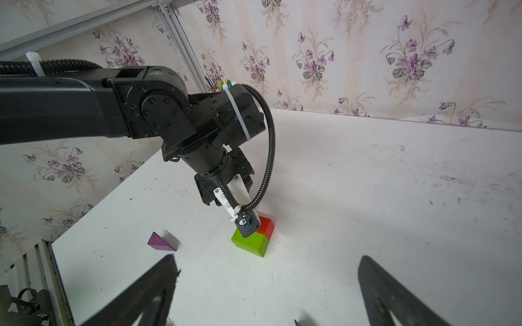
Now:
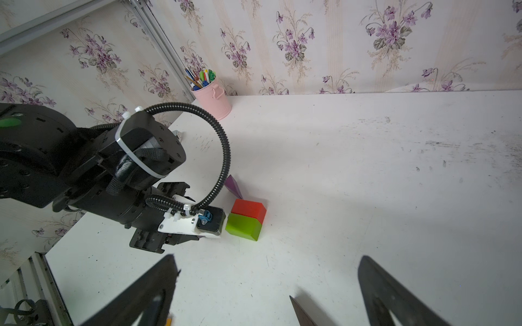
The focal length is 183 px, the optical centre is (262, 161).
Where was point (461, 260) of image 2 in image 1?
[473, 304]
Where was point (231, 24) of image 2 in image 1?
[253, 39]
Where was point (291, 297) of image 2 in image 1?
[296, 321]
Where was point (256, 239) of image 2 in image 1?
[262, 255]
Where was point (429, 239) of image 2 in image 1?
[440, 278]
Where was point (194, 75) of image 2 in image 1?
[213, 84]
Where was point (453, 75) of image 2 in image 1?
[471, 111]
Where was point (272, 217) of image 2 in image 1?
[279, 234]
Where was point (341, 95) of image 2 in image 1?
[356, 118]
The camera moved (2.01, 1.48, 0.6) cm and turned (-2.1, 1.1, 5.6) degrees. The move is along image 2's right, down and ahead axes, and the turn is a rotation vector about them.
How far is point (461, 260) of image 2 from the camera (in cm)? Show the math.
Same point in image 1: (473, 304)
Lens distortion: small, but non-square pixels can throw off triangulation
Estimated depth ≈ 23.2 cm
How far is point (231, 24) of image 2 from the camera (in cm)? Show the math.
Same point in image 1: (253, 39)
Lens distortion: small, but non-square pixels can throw off triangulation
Estimated depth ≈ 57.1 cm
